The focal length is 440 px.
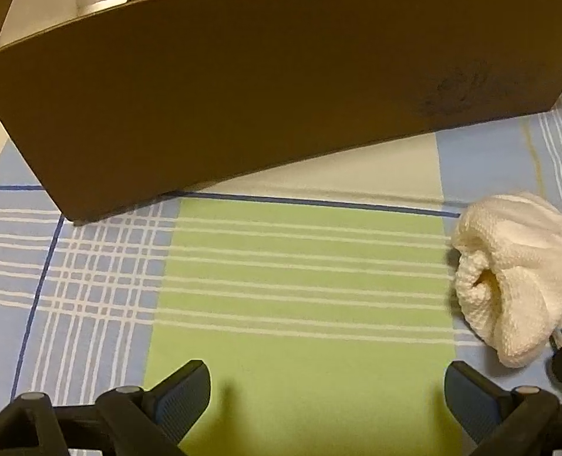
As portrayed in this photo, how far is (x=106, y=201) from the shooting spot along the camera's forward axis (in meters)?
0.23

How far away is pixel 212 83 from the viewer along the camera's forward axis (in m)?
0.18

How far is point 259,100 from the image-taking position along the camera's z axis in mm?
202

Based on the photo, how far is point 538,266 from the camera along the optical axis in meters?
0.16

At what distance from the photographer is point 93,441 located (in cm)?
8.6

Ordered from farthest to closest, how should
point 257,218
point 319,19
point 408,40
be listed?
1. point 257,218
2. point 408,40
3. point 319,19

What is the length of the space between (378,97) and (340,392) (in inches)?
5.97

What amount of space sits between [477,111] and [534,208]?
9.2 centimetres

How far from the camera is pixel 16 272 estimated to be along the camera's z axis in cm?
22.0

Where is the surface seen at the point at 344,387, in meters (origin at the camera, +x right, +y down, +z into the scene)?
(0.028, 0.073, 0.189)

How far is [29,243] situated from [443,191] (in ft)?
0.81

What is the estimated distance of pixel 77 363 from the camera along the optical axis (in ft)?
0.64

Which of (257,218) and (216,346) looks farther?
(257,218)

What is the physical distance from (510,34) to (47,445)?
0.26 metres

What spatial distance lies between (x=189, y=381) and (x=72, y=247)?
143 millimetres

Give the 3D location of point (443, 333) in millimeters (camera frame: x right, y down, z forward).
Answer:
(80, 52, 201)

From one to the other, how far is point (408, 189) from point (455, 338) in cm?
9.1

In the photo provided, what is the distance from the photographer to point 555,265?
0.528ft

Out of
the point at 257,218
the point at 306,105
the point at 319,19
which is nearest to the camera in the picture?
the point at 319,19

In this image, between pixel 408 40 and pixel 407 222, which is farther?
pixel 407 222

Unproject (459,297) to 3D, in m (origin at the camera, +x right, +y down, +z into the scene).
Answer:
(0.083, 0.032, 0.190)

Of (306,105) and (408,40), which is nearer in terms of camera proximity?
(408,40)

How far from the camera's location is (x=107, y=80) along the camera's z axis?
6.36 inches
